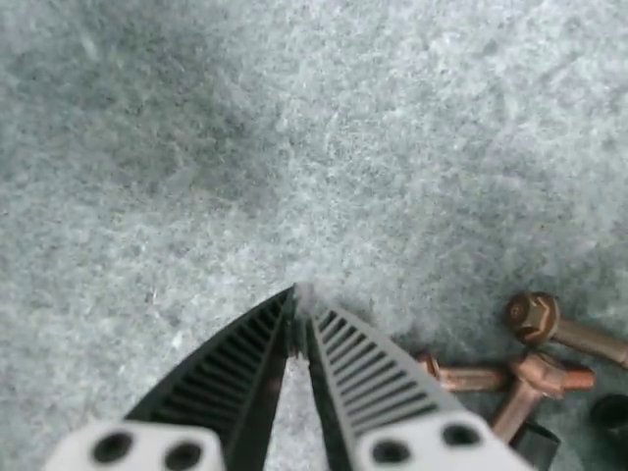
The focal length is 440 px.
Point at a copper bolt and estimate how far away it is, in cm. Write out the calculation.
Location: (540, 373)
Edges: (493, 417), (557, 363)
Size in pixels = √((557 - 493)² + (417 - 363)²) = 84 px
Real size ≈ 3.1 cm
Depth = focal length × real size / size in pixels = 440 × 3.1 / 84 = 16.2 cm
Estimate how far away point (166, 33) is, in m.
0.157
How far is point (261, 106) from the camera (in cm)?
16.1
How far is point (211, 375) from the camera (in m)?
0.096
